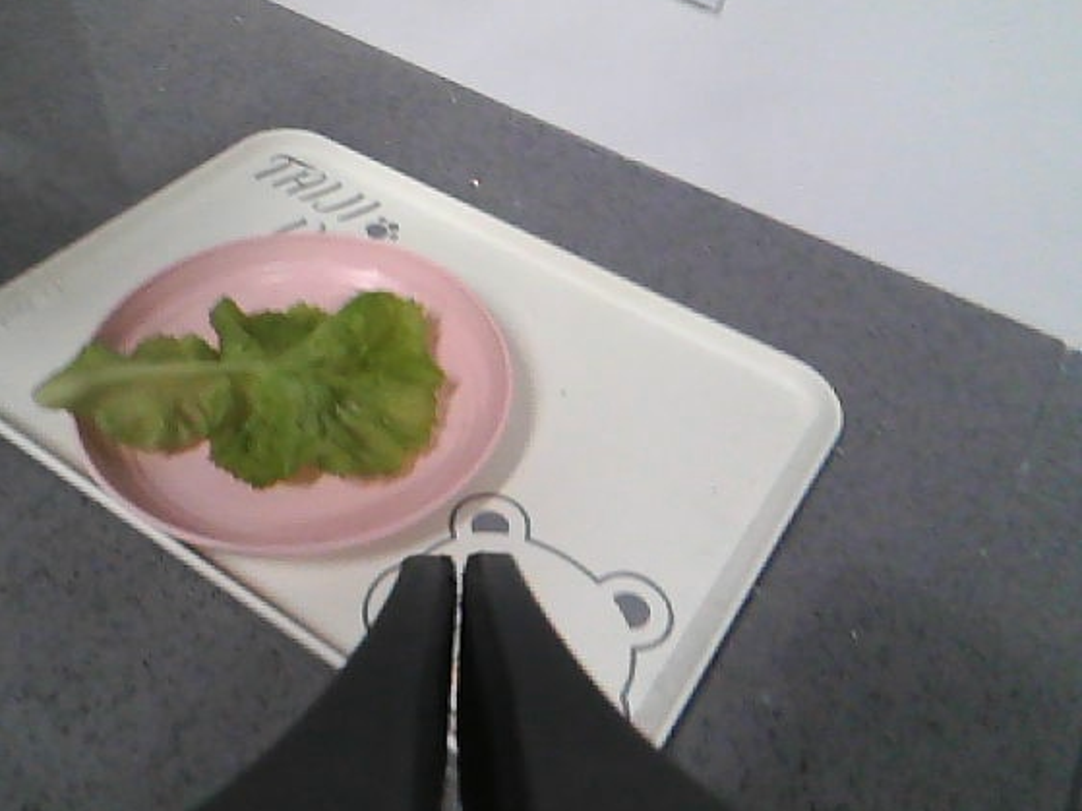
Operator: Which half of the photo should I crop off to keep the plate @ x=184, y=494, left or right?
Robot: right
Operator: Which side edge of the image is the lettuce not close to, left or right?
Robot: right
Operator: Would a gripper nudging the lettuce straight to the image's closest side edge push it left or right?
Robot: left
